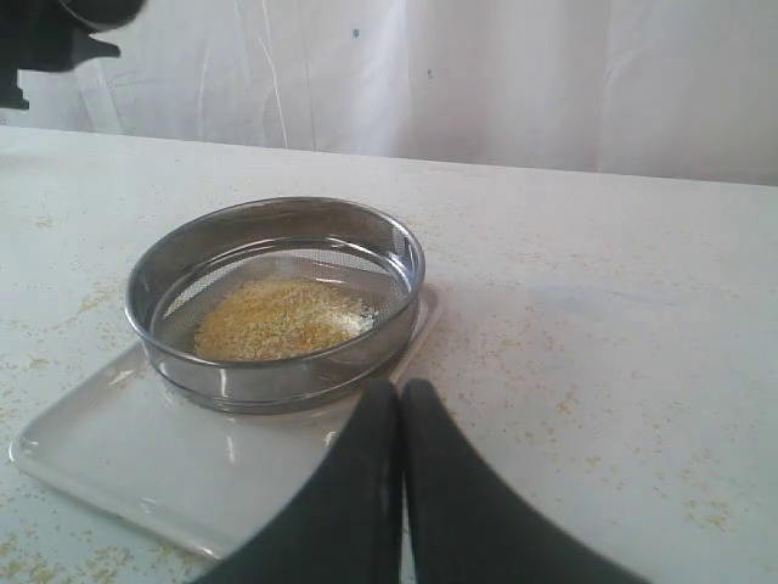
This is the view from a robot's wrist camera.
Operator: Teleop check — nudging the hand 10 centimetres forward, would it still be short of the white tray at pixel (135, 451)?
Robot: Yes
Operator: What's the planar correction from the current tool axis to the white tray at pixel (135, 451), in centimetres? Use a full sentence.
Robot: The sideways and vertical offset from the gripper's axis to the white tray at pixel (135, 451) is 14.6 centimetres to the left and 15.0 centimetres down.
